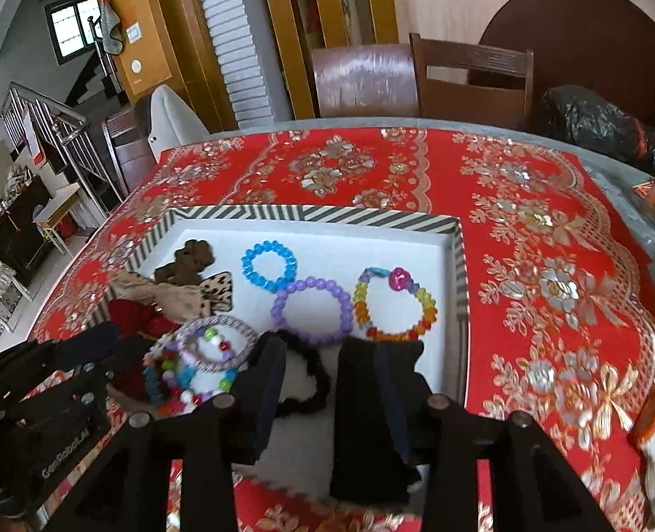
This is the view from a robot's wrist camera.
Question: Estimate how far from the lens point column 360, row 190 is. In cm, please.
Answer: It's about 34.0 centimeters away.

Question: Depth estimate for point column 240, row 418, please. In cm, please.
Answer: Somewhere near 7.3 centimeters.

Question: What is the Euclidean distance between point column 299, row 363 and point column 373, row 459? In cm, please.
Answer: About 9.2 centimeters, straight-line.

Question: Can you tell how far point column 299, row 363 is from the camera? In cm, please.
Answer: Point column 299, row 363 sits about 19.9 centimeters away.

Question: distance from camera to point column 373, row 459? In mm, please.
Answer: About 125 millimeters from the camera.

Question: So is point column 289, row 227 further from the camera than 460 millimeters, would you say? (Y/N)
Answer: N

